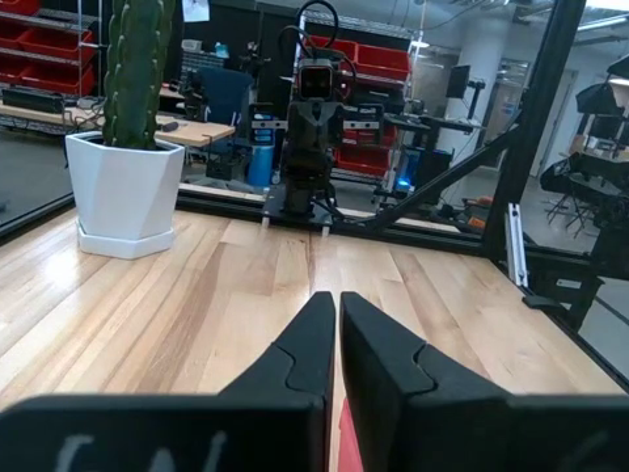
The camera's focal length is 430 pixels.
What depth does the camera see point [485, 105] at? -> Maybe 4.575 meters.
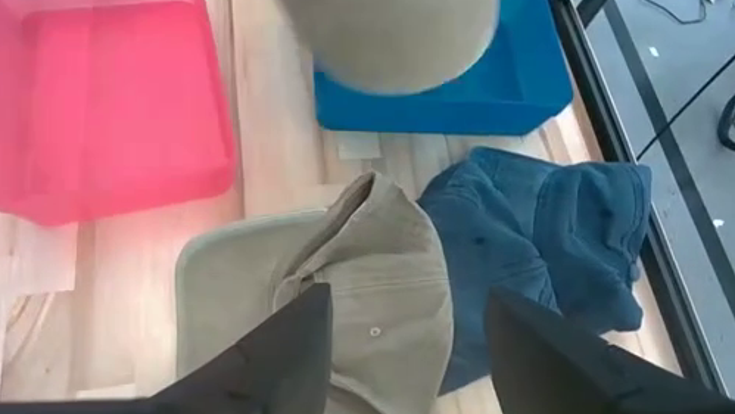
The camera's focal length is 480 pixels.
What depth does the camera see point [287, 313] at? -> Maybe 0.085 meters.
